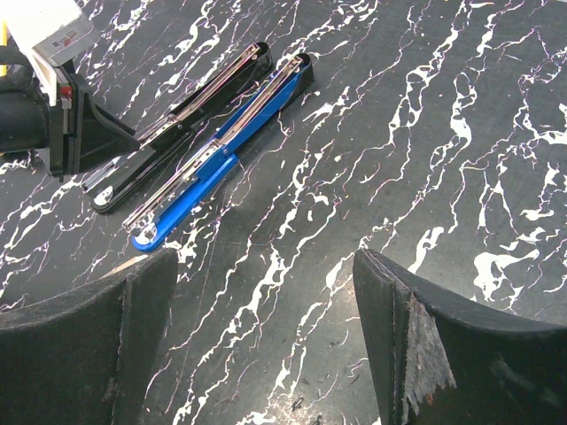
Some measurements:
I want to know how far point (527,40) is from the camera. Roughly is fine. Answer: 35 cm.
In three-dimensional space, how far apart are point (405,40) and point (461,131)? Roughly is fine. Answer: 13 cm.
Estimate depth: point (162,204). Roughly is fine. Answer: 37 cm.
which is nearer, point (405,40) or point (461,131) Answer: Point (461,131).
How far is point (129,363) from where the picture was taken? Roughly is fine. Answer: 10 cm.
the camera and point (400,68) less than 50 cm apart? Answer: Yep.
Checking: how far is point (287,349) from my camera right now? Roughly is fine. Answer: 31 cm.
